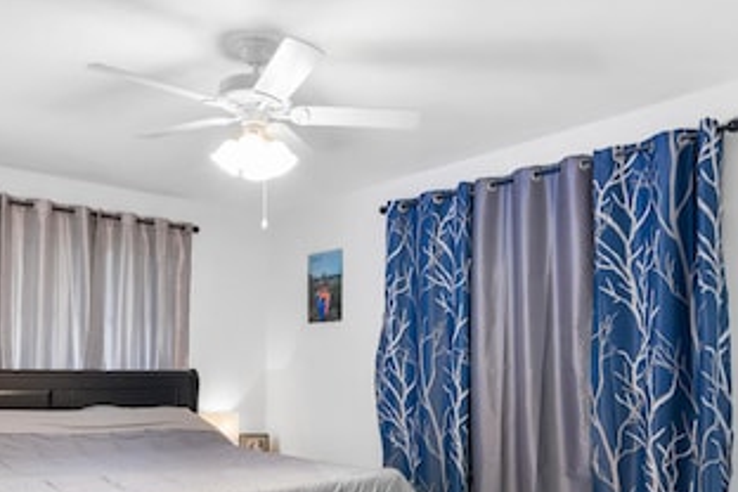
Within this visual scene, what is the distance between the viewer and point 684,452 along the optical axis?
3094 millimetres

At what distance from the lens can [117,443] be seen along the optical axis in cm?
394

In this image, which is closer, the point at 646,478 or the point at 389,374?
the point at 646,478

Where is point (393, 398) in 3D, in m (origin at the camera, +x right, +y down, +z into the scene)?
(0.15, 0.95, 4.35)

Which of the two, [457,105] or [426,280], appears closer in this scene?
[457,105]

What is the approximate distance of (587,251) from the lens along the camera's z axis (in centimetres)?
358

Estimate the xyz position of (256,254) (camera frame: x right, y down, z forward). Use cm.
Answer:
(-89, 8, 567)

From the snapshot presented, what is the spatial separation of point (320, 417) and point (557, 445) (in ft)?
6.50

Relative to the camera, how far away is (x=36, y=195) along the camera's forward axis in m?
4.58

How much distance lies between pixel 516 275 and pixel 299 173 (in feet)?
5.03

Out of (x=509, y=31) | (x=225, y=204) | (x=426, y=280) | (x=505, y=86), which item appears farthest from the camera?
(x=225, y=204)

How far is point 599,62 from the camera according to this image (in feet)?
9.91

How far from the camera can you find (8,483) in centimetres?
289

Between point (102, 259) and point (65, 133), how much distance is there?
113cm

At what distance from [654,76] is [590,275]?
93 cm

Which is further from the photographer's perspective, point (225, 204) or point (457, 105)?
point (225, 204)

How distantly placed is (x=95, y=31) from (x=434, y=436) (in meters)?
2.72

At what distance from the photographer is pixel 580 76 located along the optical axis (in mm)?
3157

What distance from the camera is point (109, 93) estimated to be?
3273 millimetres

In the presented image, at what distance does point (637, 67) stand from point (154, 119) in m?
2.21

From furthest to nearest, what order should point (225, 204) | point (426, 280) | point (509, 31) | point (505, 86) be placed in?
point (225, 204), point (426, 280), point (505, 86), point (509, 31)

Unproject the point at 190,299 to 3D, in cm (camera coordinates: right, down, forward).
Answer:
(-131, 40, 519)

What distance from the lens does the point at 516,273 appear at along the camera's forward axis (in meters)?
3.85
